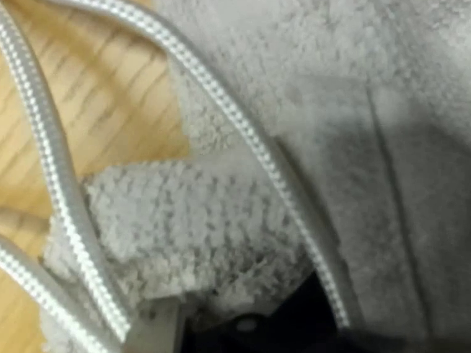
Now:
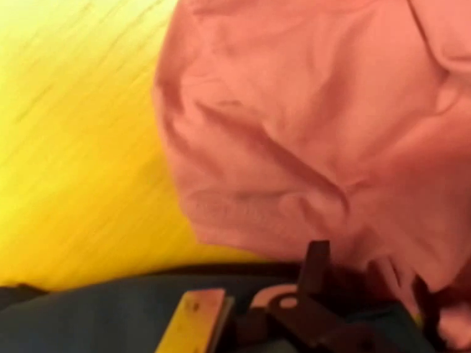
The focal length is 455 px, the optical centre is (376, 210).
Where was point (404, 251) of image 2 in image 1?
out of view
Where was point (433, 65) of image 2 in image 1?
out of view
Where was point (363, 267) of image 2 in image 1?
out of view
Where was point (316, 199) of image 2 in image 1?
out of view
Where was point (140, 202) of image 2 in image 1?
out of view
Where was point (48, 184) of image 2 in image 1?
out of view
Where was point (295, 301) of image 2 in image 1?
on the gripper
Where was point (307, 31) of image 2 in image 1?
out of view
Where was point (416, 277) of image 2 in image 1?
out of view
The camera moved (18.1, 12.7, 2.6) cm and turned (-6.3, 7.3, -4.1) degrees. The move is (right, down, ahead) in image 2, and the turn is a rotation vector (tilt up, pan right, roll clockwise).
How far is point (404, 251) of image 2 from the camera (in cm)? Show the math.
Match in image 1: out of view, so can't triangulate
Depth by eye ≈ 19.6 cm
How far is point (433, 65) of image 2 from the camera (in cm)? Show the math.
Match in image 1: out of view, so can't triangulate
Depth by eye ≈ 17.9 cm
